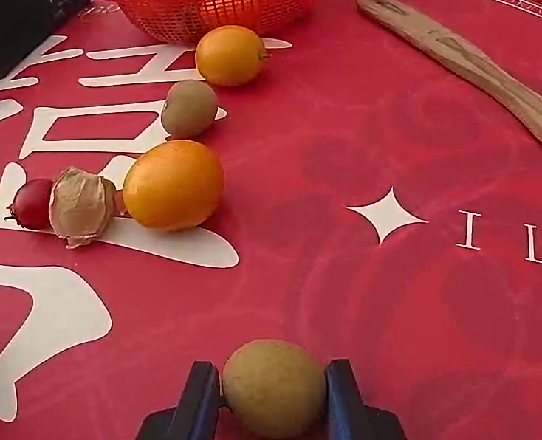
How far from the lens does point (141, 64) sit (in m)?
0.28

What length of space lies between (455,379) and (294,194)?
93mm

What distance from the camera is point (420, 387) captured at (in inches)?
4.79

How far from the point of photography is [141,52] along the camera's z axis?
29.0 cm

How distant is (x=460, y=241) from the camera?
0.15m

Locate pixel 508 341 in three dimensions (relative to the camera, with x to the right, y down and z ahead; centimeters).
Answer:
(7.6, 3.7, 12.7)

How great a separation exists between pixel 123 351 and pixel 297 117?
0.13 metres

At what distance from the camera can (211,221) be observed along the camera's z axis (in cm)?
17.4

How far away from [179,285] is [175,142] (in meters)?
0.05

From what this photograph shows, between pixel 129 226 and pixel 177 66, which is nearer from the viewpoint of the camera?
pixel 129 226

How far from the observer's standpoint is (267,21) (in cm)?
26.3

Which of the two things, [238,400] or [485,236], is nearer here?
[238,400]

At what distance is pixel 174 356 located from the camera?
138 millimetres

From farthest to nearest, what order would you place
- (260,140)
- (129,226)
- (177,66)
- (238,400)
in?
(177,66)
(260,140)
(129,226)
(238,400)

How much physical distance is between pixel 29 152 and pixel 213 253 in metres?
0.14

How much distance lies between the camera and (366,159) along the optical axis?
189mm

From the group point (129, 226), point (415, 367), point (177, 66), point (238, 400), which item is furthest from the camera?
point (177, 66)

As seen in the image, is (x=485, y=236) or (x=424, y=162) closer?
(x=485, y=236)

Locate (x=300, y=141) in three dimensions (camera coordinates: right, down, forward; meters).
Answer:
(0.013, -0.035, 0.202)

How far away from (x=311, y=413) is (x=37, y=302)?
11.5 centimetres

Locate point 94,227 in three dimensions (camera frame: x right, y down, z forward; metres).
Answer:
(-0.067, 0.002, 0.165)

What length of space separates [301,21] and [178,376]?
249 mm

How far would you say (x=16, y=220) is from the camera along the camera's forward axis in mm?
173
